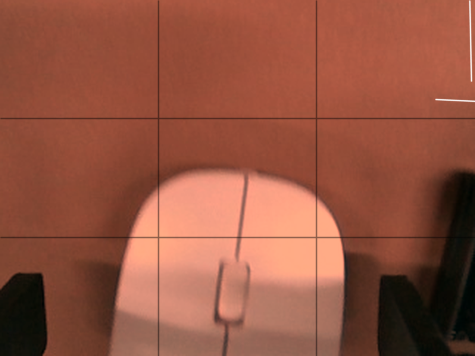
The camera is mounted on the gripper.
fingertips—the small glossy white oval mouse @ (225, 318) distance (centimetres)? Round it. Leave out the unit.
4
